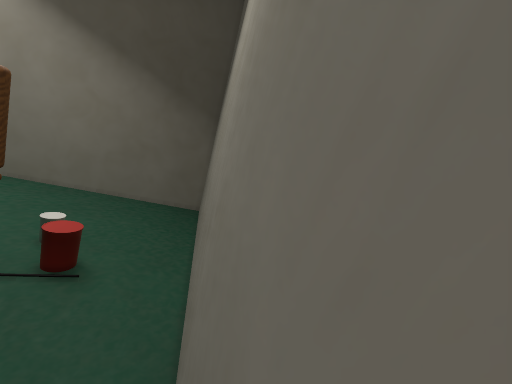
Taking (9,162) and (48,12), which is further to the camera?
(9,162)

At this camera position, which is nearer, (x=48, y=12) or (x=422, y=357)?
(x=422, y=357)

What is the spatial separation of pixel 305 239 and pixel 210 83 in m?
3.007

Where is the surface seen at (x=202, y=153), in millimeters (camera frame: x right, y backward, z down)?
(-677, -2915, -487)

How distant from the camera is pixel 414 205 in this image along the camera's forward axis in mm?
74

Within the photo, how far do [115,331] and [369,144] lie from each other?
4.233 ft

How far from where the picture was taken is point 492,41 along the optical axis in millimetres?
62

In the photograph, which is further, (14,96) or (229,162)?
(14,96)

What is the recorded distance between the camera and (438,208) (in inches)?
2.61

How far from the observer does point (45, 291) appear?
1.128 meters

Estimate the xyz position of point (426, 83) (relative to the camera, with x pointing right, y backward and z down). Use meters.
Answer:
(0.058, -0.079, -0.037)

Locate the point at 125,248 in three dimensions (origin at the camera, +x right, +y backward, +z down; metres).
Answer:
(-0.960, -1.694, 0.416)

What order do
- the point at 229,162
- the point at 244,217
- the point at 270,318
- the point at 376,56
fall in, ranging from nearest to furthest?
the point at 376,56 → the point at 270,318 → the point at 244,217 → the point at 229,162

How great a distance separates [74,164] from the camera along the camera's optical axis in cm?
265.7

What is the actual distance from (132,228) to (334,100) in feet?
7.416

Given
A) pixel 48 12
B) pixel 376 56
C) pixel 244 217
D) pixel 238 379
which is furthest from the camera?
pixel 48 12

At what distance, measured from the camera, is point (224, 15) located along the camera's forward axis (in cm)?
265.5

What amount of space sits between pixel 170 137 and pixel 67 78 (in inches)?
46.51

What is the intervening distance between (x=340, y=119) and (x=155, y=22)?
3.236 meters

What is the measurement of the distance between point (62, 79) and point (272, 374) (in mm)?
3396

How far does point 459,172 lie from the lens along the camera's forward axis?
0.063m

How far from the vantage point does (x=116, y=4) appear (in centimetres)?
243.6

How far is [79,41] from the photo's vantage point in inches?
95.92
